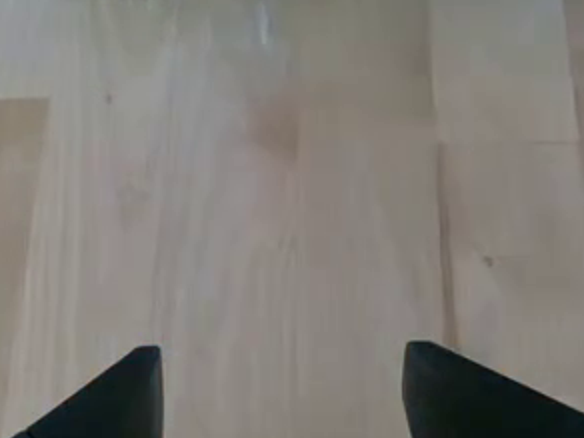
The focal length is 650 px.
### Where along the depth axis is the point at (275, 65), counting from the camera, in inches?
approx. 9.5 inches

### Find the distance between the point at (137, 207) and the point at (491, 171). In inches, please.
approx. 4.7 inches

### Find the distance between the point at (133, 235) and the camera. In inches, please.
approx. 8.6 inches

